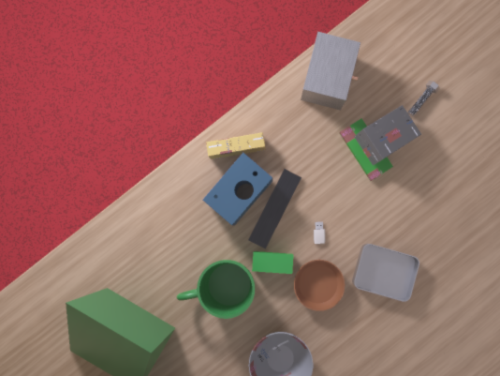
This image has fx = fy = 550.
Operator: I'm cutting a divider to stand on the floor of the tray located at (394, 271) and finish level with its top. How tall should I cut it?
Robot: approx. 2.0 centimetres
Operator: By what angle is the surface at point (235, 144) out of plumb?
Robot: approx. 90 deg
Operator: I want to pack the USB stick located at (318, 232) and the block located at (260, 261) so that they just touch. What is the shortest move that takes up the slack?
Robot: approx. 3.8 centimetres
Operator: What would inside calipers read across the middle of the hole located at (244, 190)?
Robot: approx. 2.9 centimetres
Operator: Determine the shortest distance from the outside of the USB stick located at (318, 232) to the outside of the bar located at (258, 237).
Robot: approx. 5.1 centimetres
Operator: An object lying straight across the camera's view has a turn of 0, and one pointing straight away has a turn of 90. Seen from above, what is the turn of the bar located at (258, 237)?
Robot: approx. 63 deg
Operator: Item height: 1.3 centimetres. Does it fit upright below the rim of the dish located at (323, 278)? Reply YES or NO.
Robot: YES
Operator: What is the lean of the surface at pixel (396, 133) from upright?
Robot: approx. 76 deg
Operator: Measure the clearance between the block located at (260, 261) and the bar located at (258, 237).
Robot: approx. 0.5 centimetres
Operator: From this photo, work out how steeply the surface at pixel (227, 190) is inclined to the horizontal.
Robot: approx. 0 deg
